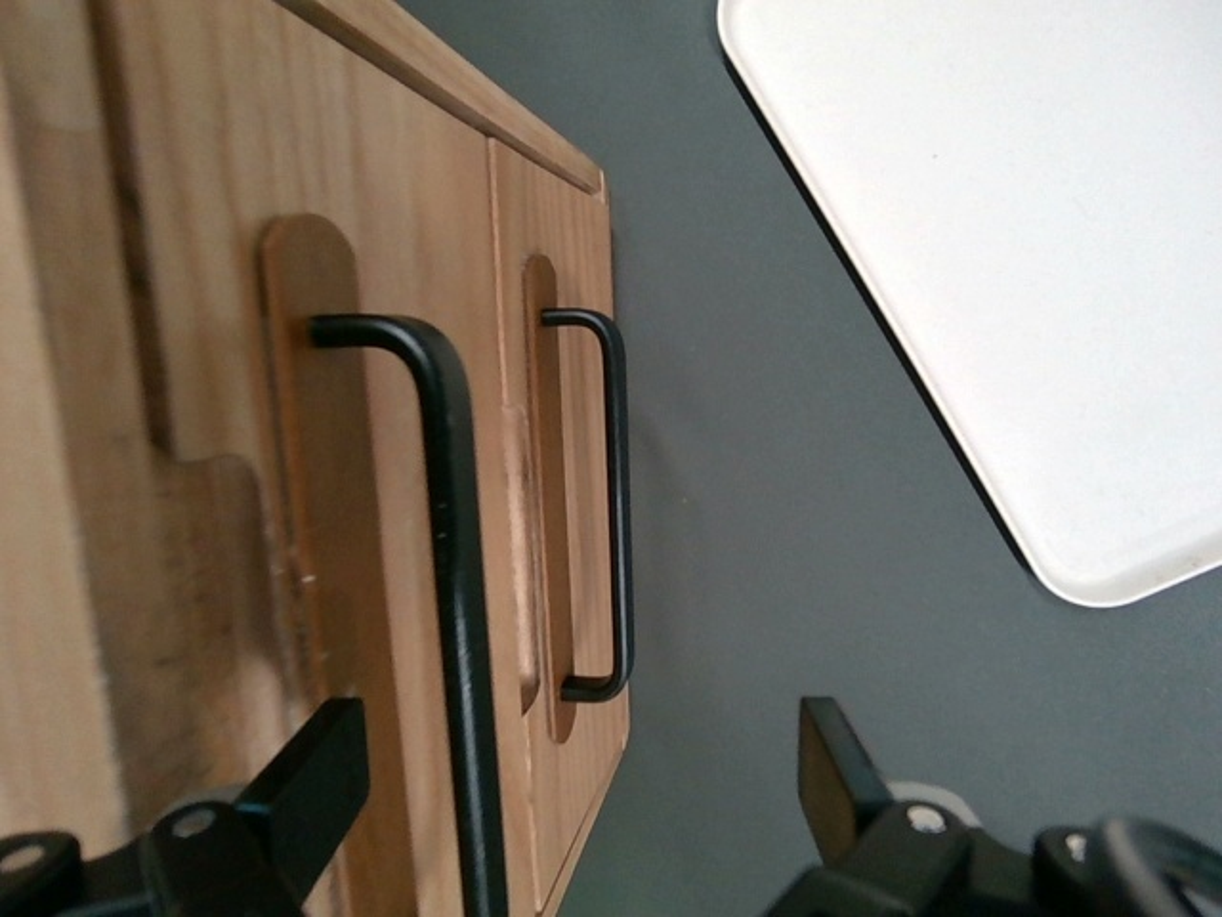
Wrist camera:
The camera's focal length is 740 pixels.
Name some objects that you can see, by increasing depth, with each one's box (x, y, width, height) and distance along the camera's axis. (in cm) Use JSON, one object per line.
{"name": "wooden cabinet", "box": [0, 0, 628, 917], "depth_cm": 13.2}
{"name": "white tray", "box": [718, 0, 504, 606], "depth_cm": 36.0}

